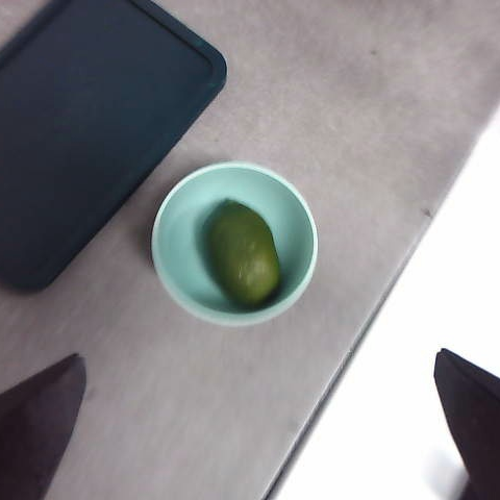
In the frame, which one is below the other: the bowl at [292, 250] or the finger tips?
the finger tips
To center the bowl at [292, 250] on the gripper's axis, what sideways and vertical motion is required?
right: 22 mm and down: 58 mm
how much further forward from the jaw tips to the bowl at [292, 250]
240 mm
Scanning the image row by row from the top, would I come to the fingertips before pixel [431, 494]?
yes
